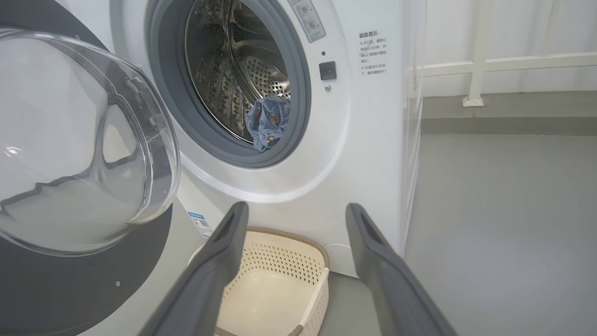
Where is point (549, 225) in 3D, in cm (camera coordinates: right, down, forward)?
(61.0, 13.8, 58.6)

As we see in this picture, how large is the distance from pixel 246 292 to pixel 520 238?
67.8 cm

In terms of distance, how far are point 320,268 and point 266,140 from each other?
0.985ft

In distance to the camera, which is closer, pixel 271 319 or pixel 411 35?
pixel 411 35

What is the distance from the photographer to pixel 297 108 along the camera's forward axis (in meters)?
0.39

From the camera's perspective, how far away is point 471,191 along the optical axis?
74.1 cm

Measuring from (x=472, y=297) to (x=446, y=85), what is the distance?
3.175 feet

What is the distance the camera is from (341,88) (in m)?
0.35

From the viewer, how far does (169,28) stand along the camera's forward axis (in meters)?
0.45

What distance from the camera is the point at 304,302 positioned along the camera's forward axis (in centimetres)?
54.0

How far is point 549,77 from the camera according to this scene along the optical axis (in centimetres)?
101.0

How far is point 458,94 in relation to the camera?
45.24 inches

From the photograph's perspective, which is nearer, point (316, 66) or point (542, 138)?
point (316, 66)

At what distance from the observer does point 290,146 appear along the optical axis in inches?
17.17

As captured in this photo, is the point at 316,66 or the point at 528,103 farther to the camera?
the point at 528,103

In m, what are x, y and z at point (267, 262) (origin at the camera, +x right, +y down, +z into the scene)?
(-0.083, 0.245, 0.614)

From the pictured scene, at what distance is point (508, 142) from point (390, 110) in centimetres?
87.5
